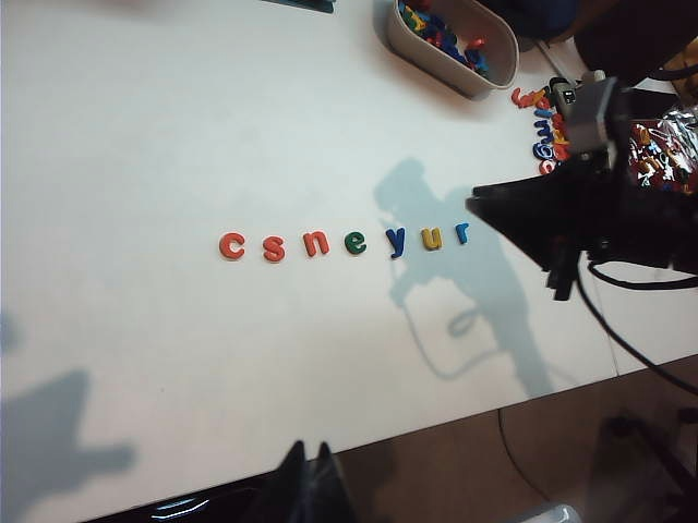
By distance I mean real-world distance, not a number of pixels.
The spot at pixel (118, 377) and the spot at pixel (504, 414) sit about 1356 millimetres from each other.
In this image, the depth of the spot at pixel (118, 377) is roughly 391 millimetres.
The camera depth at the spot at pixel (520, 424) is 1544 millimetres.
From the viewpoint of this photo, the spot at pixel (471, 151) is 640 millimetres away.
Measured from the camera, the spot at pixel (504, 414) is 1527 millimetres away.
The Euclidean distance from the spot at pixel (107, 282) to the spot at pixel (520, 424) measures 1427 millimetres.
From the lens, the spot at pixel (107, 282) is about 404 millimetres away.
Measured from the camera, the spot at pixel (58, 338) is 379 millimetres away.
